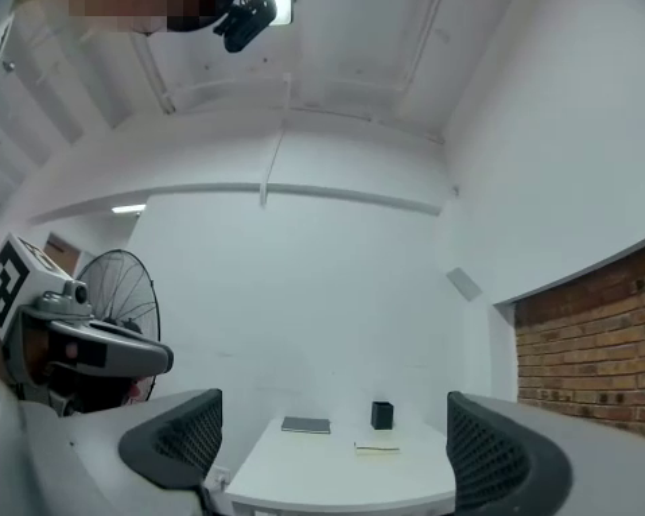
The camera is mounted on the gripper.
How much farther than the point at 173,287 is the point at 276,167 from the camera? Close to 1.2 feet.
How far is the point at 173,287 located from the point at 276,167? I get 3.8 feet.
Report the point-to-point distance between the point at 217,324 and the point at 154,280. That's roughly 2.0 feet.
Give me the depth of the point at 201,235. I'd say 4.5 feet.
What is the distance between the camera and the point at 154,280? The camera is 4.0 feet from the point at 154,280.
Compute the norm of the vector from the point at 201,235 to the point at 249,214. Somewhere around 1.2 feet.
